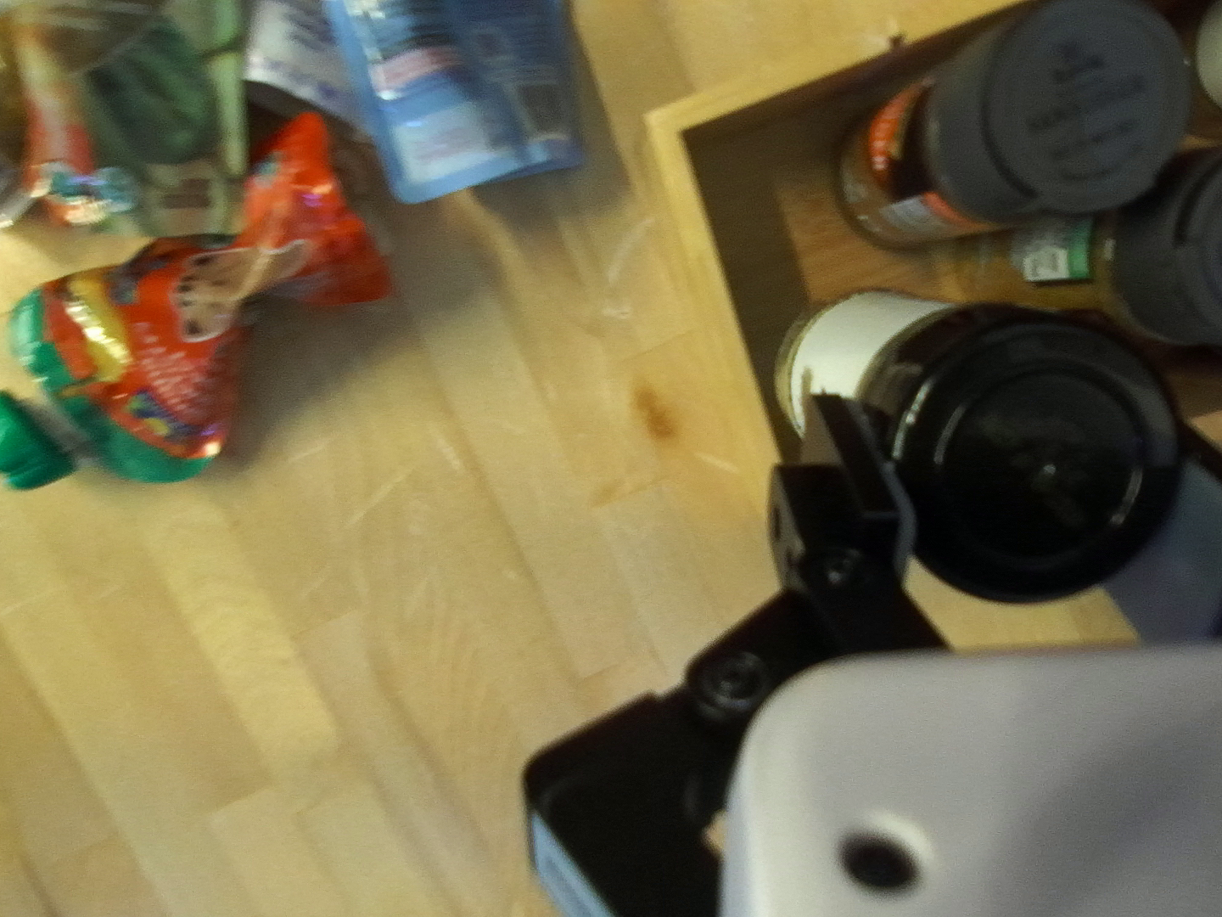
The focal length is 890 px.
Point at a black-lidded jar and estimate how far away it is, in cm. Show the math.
Pixel: (1041, 456)
Edge pixels: (907, 493), (1092, 326)
Apparent size = √((1092 - 907)² + (493 - 326)²) = 249 px
Physical size ≈ 3.6 cm
Depth = focal length · physical size / apparent size = 890 · 3.6 / 249 = 12.9 cm
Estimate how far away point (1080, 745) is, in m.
0.078
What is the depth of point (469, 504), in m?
0.303
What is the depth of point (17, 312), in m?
0.274
